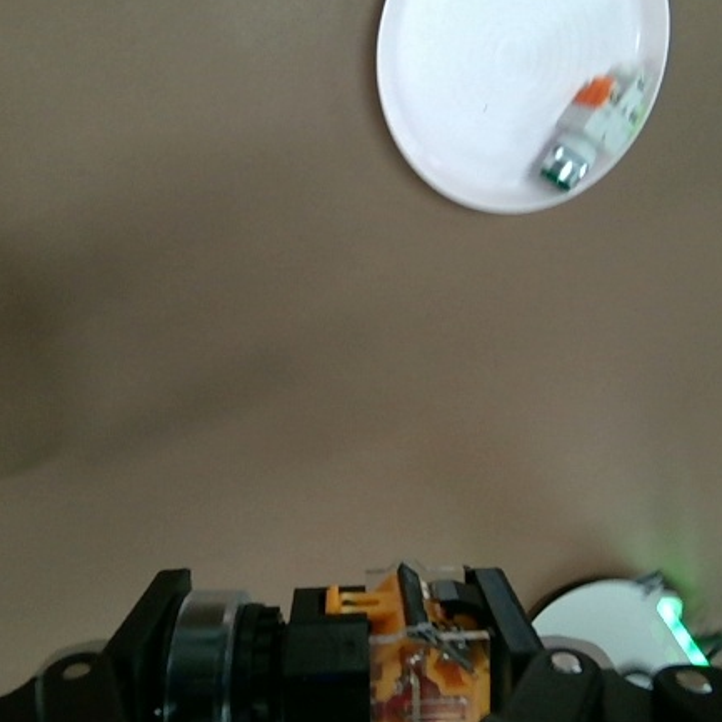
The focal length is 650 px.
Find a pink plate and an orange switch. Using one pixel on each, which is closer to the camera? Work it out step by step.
Pink plate: pixel (504, 72), depth ≈ 40.4 cm
Orange switch: pixel (412, 672), depth ≈ 12.7 cm
Depths: 12.7 < 40.4
Closer to the camera: orange switch
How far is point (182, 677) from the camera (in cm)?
12.3
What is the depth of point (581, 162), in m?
0.41
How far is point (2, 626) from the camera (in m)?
0.51
